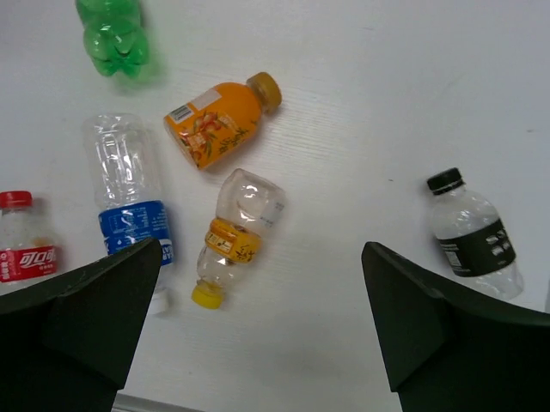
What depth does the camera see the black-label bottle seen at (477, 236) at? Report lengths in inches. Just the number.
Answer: 12.7
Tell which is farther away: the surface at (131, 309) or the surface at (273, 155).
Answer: surface at (273, 155)
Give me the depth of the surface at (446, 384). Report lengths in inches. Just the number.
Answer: 3.1
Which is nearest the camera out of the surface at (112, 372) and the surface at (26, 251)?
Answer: surface at (112, 372)
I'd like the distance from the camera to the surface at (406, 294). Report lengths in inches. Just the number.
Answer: 4.0
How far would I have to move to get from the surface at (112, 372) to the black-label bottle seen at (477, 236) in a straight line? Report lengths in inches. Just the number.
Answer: 12.9
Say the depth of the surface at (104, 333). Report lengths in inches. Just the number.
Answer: 4.0
